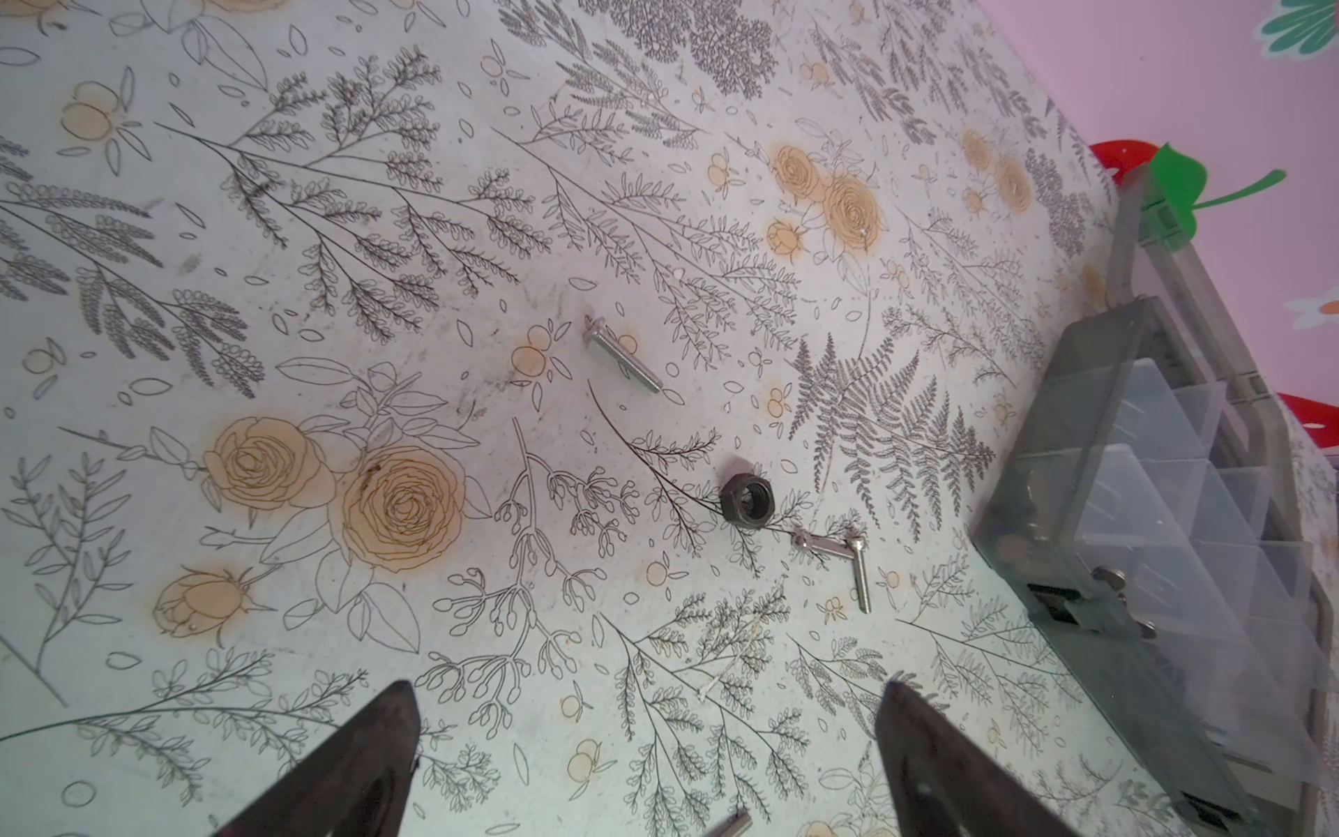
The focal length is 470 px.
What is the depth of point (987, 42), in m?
0.341
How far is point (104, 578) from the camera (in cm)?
12.7
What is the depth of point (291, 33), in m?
0.162
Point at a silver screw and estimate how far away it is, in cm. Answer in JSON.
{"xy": [597, 333], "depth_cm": 19.1}
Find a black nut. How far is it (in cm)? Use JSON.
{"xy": [746, 495], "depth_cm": 20.7}
